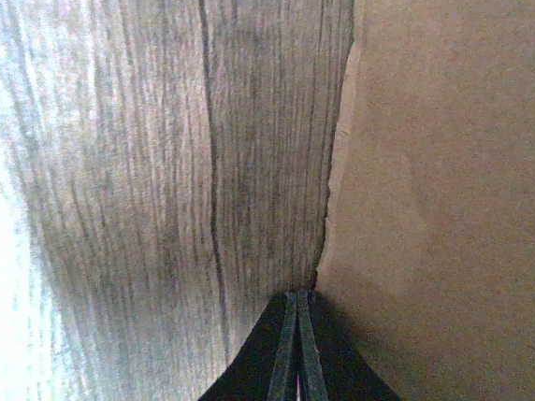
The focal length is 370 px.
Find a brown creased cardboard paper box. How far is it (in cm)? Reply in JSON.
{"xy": [455, 267], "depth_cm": 6.1}
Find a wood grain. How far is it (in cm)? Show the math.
Pixel: (167, 85)
Edge pixels: (8, 175), (327, 175)
Span in pixels = 327 - 8 = 319 px
Real span ≈ 6.1 cm
Depth = focal length * real span / span in pixels = 370 * 6.1 / 319 = 7.1 cm
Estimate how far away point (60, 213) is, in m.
0.067
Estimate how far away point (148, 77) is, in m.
0.065
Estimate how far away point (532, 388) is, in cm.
5.2
